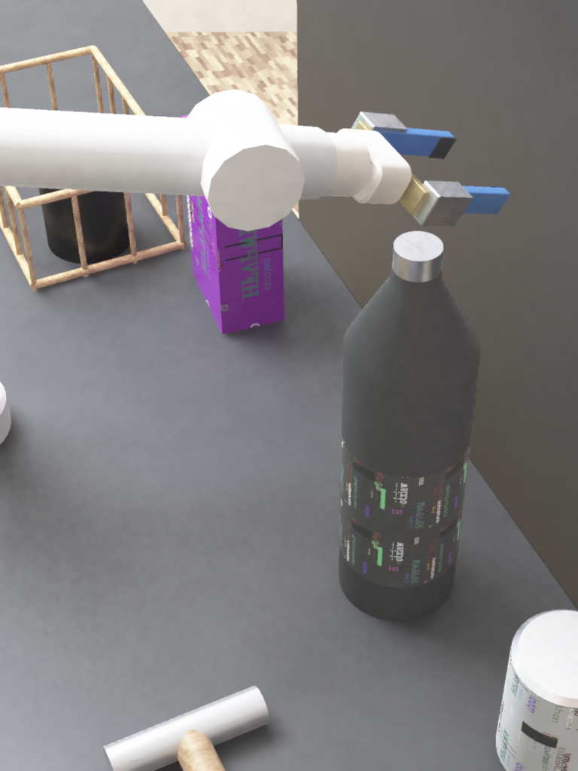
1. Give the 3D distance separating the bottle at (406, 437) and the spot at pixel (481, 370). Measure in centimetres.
89.6
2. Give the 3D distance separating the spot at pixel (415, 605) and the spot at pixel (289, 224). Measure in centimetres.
50.4
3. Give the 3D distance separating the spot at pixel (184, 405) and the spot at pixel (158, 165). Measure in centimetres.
29.6
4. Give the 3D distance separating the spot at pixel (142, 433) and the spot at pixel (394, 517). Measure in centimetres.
30.3
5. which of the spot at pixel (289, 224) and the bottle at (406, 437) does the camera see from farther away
spot at pixel (289, 224)
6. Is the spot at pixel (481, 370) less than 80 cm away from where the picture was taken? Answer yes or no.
no
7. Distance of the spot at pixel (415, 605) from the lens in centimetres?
96.4
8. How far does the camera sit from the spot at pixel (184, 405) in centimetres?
114.8
